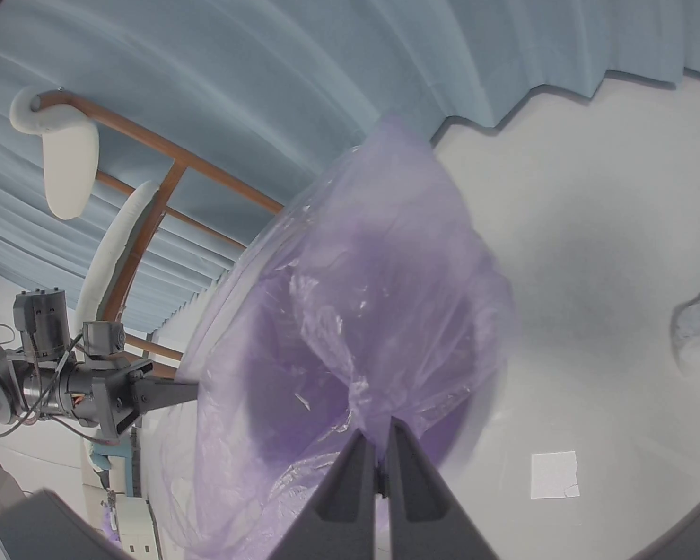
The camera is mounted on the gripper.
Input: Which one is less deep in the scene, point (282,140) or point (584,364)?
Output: Point (584,364)
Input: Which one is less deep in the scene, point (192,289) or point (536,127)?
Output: Point (536,127)
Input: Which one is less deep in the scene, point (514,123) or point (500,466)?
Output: Point (500,466)
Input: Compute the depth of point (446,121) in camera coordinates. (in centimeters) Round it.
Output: About 49 cm
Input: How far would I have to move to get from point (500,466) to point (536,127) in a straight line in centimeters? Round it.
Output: About 56 cm
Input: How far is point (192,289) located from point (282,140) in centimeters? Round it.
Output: About 122 cm
